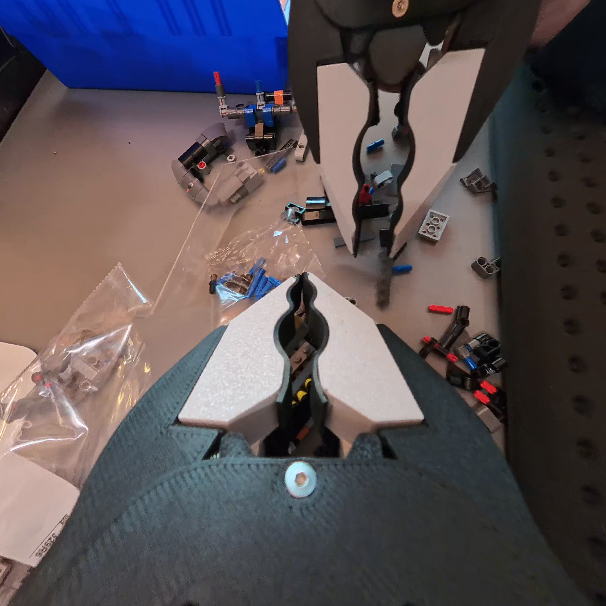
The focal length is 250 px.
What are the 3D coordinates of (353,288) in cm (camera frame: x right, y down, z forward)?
(3.9, -1.2, 19.6)

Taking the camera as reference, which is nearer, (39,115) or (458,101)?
(458,101)

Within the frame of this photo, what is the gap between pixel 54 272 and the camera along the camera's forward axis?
8.89 inches

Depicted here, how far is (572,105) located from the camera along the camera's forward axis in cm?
19.7

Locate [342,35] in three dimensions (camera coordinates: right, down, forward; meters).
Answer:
(0.017, -0.117, 0.111)

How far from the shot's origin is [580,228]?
0.168m

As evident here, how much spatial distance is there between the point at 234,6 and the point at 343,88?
16.7cm

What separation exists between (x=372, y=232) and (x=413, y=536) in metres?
0.192

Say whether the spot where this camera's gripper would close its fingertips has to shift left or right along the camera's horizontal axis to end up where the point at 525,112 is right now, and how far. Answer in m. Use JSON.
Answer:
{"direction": "right", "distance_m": 0.176}

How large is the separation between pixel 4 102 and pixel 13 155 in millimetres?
70

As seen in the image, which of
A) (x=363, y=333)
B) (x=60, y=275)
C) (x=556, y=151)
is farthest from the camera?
(x=60, y=275)

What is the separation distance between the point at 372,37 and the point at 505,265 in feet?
0.517

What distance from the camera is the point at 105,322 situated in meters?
0.166

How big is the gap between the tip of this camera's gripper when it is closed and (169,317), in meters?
0.121

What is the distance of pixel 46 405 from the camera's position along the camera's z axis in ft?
0.513

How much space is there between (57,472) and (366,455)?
18.9cm

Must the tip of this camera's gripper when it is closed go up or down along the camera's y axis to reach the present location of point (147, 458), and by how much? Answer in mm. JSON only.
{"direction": "down", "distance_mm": 50}

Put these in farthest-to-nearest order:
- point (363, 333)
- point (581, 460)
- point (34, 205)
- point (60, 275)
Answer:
1. point (34, 205)
2. point (60, 275)
3. point (581, 460)
4. point (363, 333)

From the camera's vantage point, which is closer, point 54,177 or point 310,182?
point 310,182

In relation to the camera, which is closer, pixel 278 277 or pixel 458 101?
pixel 458 101

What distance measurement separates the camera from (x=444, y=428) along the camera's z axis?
0.203ft

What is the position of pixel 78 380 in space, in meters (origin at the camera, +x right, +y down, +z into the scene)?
(-0.152, 0.053, 0.172)

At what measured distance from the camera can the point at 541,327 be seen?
15.4cm

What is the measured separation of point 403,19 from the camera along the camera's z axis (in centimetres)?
9.8

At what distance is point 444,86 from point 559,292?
13.9 cm

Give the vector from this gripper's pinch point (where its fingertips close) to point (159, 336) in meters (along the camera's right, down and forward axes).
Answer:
(-0.112, 0.042, 0.047)

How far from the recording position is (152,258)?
0.221 m
